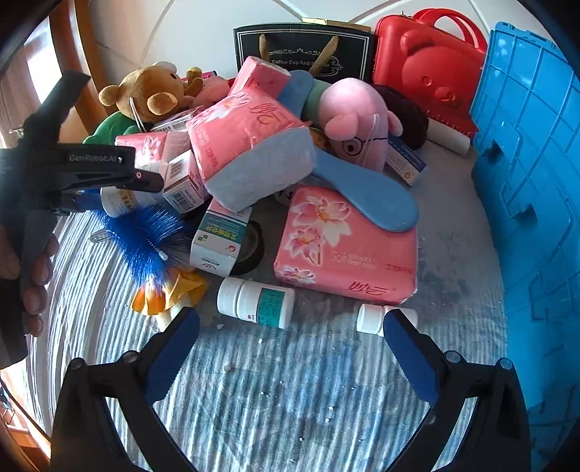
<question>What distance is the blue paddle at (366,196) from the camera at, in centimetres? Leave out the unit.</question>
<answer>18.2</answer>
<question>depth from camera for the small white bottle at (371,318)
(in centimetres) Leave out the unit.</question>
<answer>16.7</answer>
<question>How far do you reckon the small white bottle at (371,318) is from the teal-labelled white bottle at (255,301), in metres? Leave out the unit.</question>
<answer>0.094</answer>
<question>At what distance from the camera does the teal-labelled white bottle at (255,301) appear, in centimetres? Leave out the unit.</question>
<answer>16.5</answer>
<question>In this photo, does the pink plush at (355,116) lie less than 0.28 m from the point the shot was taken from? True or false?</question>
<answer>true</answer>
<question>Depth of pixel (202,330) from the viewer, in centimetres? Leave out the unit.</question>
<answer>18.4</answer>
